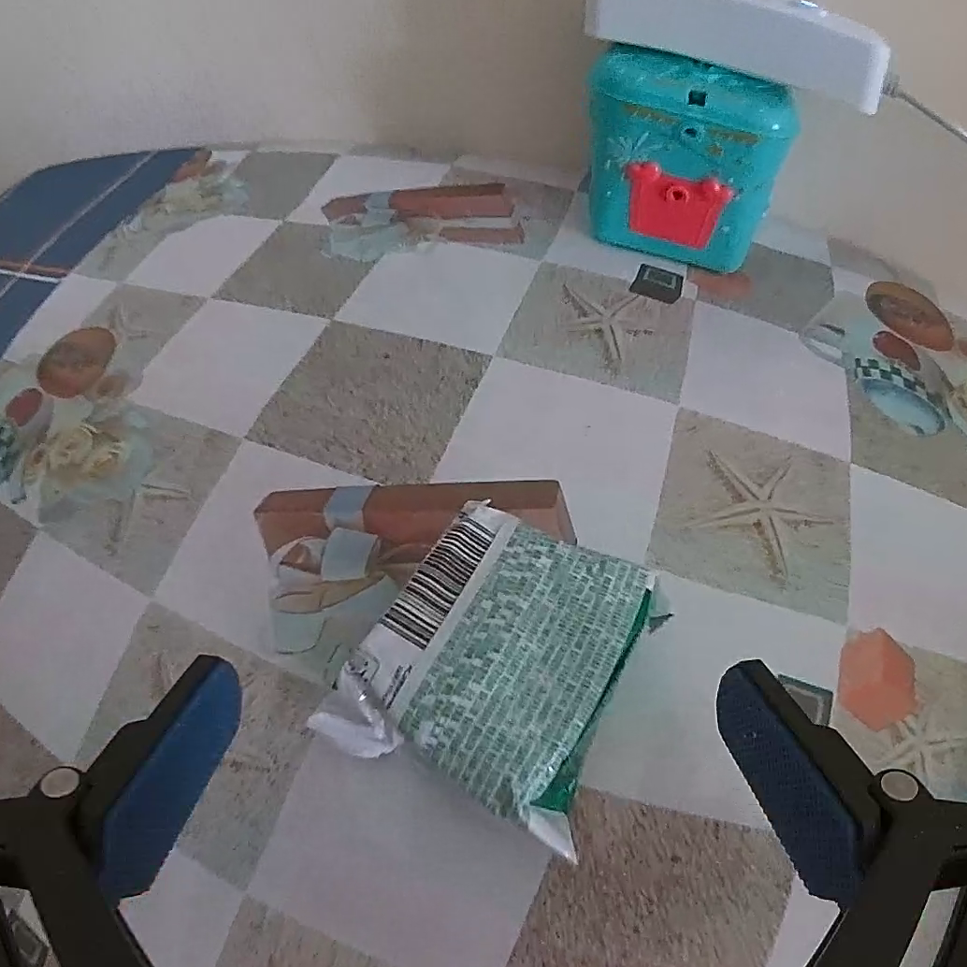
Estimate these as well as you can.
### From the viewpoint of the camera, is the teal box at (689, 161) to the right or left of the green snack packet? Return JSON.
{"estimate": "right"}

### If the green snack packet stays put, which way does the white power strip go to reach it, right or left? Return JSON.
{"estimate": "left"}

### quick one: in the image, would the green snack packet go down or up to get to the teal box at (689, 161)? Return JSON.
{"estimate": "up"}

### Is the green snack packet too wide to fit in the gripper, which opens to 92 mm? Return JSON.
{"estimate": false}

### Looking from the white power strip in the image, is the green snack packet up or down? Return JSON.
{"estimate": "down"}

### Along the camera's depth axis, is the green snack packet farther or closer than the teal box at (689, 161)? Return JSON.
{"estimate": "closer"}

